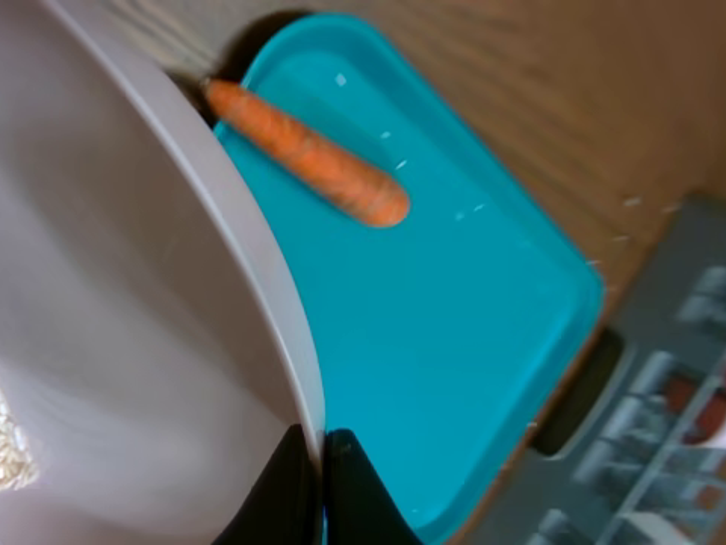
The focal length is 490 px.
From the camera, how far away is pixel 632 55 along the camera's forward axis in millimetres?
380

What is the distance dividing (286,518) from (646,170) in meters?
0.492

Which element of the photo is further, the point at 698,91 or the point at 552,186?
the point at 698,91

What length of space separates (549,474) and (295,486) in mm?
532

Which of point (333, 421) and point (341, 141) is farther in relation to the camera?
point (333, 421)

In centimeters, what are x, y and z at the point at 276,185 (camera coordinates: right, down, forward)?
(-4.4, -4.3, 24.1)

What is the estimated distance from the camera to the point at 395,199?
25.5cm

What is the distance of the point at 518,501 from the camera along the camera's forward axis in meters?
0.535

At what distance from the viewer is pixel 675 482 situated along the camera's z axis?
0.721 meters

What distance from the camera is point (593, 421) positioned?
0.520 metres

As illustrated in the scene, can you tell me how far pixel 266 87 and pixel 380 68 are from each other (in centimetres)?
5.9

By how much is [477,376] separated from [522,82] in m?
0.233

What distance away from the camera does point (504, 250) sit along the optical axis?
0.376 meters

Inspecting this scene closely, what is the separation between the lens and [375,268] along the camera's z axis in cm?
30.4

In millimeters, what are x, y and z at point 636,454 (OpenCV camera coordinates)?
(258, 174, 488)

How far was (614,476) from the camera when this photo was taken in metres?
0.492

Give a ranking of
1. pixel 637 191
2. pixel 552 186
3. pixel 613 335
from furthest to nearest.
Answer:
pixel 613 335 → pixel 637 191 → pixel 552 186

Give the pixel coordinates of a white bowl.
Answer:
(62, 259)
